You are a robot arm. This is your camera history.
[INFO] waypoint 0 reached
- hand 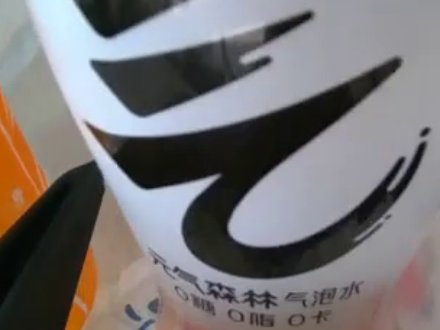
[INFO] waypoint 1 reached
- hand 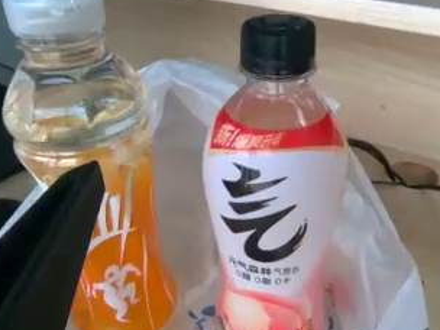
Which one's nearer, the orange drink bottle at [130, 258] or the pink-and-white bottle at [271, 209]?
The pink-and-white bottle.

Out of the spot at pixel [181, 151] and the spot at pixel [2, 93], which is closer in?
The spot at pixel [181, 151].

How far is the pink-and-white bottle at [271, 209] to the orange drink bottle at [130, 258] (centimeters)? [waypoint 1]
10.0cm.

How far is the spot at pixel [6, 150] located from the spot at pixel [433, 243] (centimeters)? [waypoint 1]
42.2cm.

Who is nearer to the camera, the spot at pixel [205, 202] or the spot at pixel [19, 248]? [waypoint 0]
The spot at pixel [205, 202].

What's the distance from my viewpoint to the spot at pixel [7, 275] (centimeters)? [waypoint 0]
8.4cm.

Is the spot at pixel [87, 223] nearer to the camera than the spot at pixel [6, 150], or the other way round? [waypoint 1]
The spot at pixel [87, 223].

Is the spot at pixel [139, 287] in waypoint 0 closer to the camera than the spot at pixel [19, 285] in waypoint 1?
No.

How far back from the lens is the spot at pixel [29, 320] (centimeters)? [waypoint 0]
8.0cm.

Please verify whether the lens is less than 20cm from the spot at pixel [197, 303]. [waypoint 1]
No.

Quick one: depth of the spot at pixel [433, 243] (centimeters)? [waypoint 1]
36.6cm.

